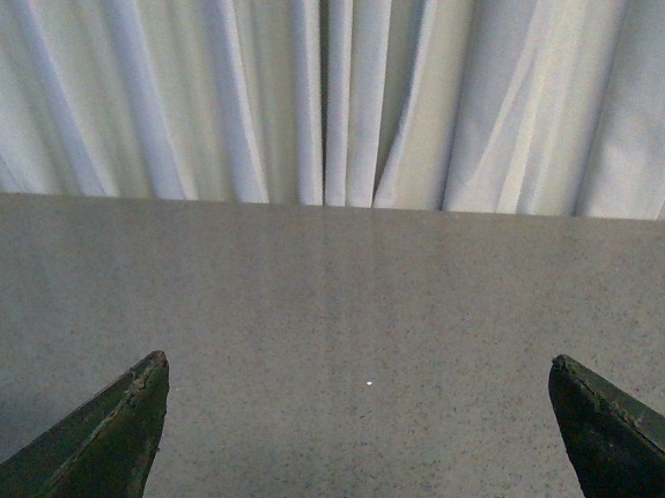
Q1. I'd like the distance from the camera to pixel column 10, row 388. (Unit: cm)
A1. It's roughly 38.7 cm from the lens.

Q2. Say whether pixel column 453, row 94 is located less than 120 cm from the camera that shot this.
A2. yes

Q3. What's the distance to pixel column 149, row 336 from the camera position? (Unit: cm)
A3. Pixel column 149, row 336 sits about 44.2 cm away.

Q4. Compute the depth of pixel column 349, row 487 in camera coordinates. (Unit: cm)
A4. Close to 30.6 cm.

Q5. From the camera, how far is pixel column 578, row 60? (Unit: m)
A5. Approximately 0.542 m.

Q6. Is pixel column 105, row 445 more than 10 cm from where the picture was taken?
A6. no

